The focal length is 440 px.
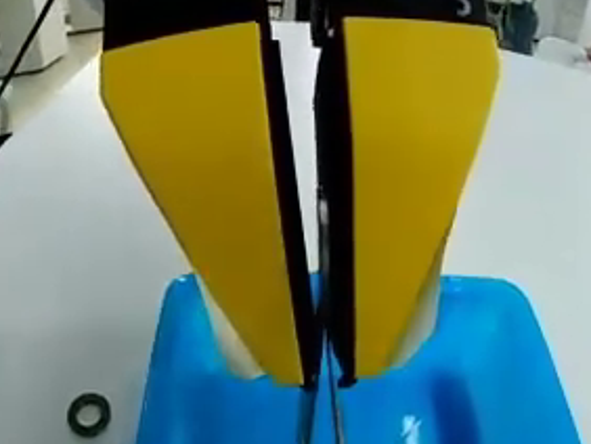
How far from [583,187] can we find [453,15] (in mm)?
331

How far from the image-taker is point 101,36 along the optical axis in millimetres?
3373

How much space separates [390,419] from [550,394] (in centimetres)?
6.4

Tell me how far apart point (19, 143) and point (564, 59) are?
2124 millimetres

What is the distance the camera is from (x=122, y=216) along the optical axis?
249mm

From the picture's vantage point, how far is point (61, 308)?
0.193 meters

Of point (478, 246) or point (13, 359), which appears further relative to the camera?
point (478, 246)

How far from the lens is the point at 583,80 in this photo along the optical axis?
0.592 m

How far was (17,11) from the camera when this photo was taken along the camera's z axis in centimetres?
249.8

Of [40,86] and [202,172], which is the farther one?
[40,86]

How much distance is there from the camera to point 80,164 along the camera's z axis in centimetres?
29.7

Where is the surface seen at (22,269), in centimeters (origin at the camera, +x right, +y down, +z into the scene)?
(-15.3, 2.1, 21.3)

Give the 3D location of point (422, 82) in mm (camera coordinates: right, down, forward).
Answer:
(15, -18, 52)

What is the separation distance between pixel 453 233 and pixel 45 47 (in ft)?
11.293

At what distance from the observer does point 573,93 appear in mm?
514

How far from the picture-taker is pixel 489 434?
5.28 inches
